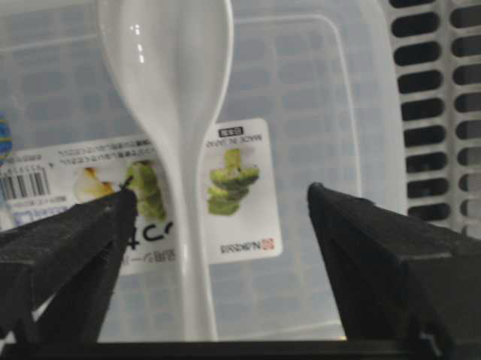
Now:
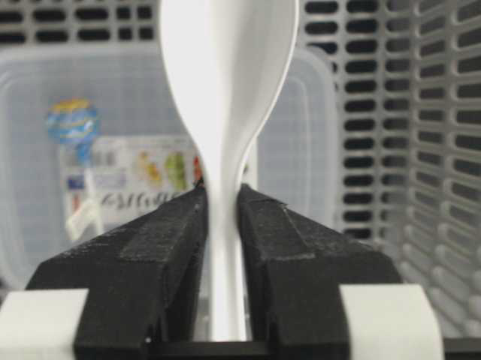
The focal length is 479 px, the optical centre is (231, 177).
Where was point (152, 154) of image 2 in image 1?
[102, 169]
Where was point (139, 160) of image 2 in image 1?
[84, 182]
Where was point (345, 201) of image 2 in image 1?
[407, 193]
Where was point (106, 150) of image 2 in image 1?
[29, 171]
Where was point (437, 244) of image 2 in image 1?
out of view
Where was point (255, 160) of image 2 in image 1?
[268, 160]
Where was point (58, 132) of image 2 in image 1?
out of view
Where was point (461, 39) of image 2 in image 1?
out of view
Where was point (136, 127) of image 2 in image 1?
[71, 130]
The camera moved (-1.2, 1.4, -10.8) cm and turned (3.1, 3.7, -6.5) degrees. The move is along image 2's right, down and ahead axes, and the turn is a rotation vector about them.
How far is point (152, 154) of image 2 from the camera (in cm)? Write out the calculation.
Same point in image 1: (102, 169)
Lens distortion: small
Corrected for the turn = (102, 169) rotated by (-3.1, -3.7, 6.5) degrees = (69, 178)
Parallax in x = 69 - 152 = -83 px
Pixels from centre = 69 - 231 = -162 px
Depth = (focal length · move right - pixels from centre · move ahead) / parallax = (479 · (-1.2) - (-162) · (-10.8)) / (-83) = (-574.8 - 1749.6) / (-83) = -2324.4 / (-83) = 28.0 cm
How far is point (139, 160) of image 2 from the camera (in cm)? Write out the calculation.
Same point in image 1: (84, 182)
Lens distortion: small
Corrected for the turn = (84, 182) rotated by (-3.1, -3.7, 6.5) degrees = (48, 189)
Parallax in x = 48 - 139 = -91 px
Pixels from centre = 48 - 231 = -183 px
Depth = (focal length · move right - pixels from centre · move ahead) / parallax = (479 · (-1.2) - (-183) · (-10.8)) / (-91) = (-574.8 - 1976.4) / (-91) = -2551.2 / (-91) = 28.0 cm
